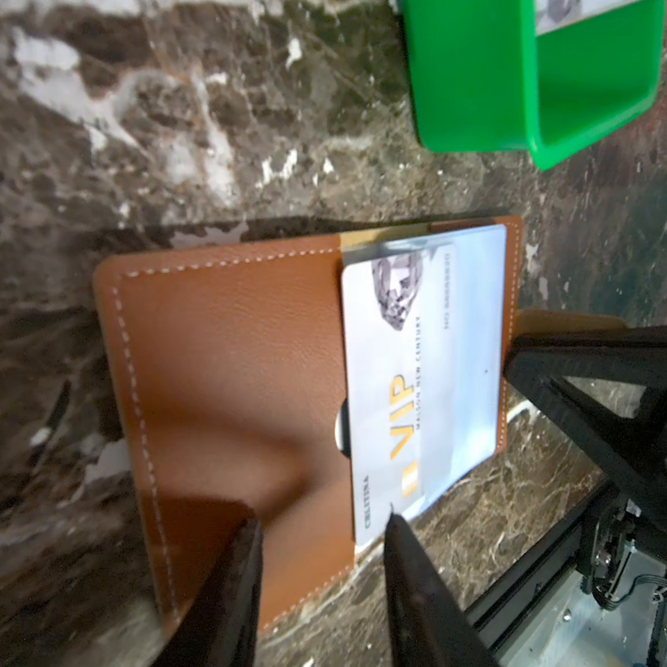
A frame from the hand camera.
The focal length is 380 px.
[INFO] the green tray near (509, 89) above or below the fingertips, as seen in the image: above
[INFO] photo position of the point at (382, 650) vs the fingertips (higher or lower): lower
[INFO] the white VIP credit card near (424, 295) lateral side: right
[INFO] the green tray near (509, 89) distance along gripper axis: 4.0 cm
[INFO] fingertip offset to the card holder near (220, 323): left: 2.1 cm, up: 5.0 cm, forward: 1.4 cm
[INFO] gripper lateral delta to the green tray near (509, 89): right: 4.7 cm
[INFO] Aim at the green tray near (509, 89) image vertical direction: up
